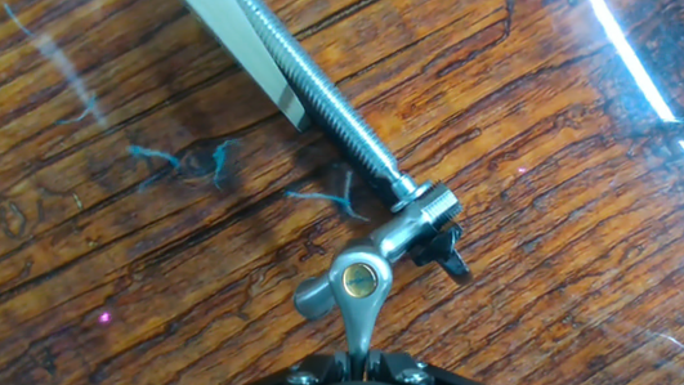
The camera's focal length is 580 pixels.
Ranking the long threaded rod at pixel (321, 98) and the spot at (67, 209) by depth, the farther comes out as the spot at (67, 209).
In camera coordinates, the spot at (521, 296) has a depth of 41 cm.
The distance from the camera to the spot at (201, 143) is 42 cm.
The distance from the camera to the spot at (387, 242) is 27 cm.
